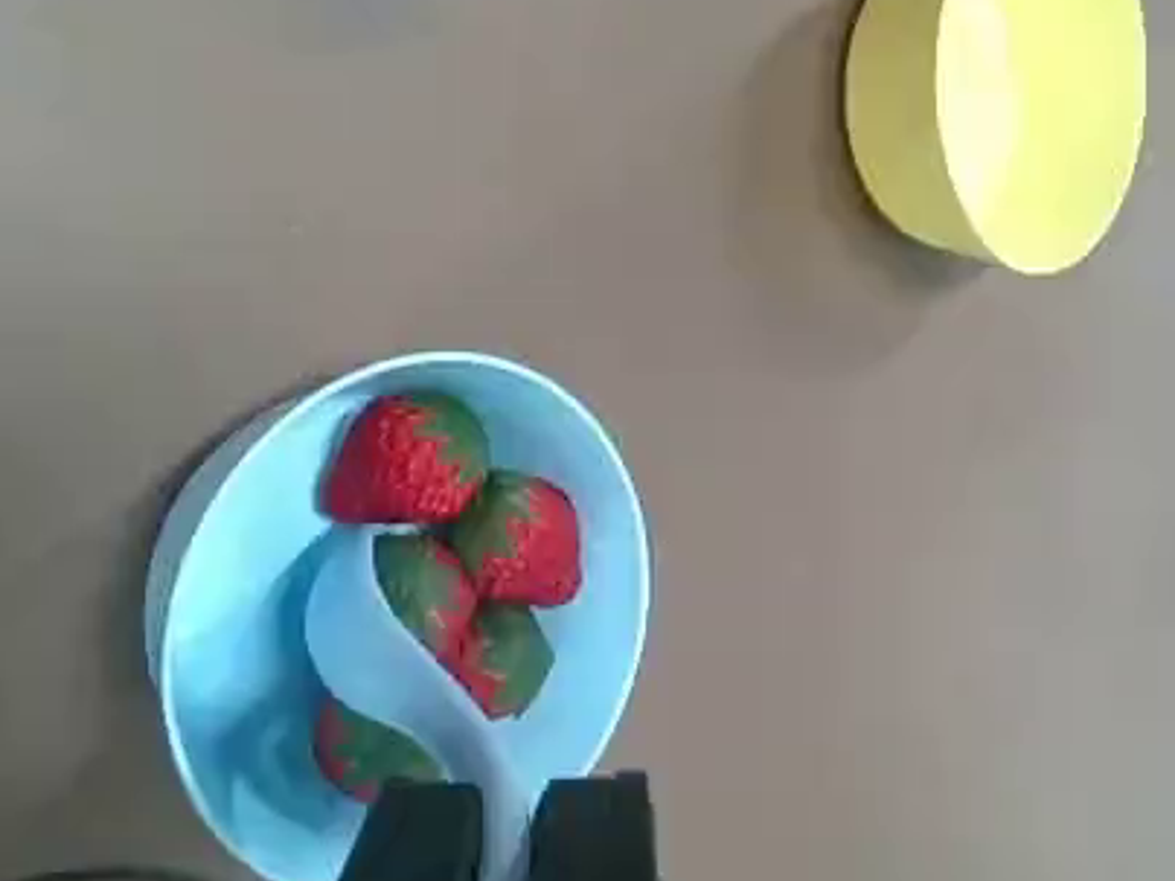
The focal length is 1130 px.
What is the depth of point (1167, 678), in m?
0.56
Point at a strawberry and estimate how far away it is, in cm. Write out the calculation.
Location: (405, 460)
Edges: (330, 457), (490, 457)
Apparent size = 490 - 330 = 160 px
True size: about 3.5 cm
Depth = focal length * true size / apparent size = 1130 * 3.5 / 160 = 24.7 cm
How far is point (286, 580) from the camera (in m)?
0.26
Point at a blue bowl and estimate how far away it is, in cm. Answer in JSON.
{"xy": [245, 612], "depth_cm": 25.4}
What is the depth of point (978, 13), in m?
0.39
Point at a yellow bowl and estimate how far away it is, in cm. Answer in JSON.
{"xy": [900, 103], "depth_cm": 33.8}
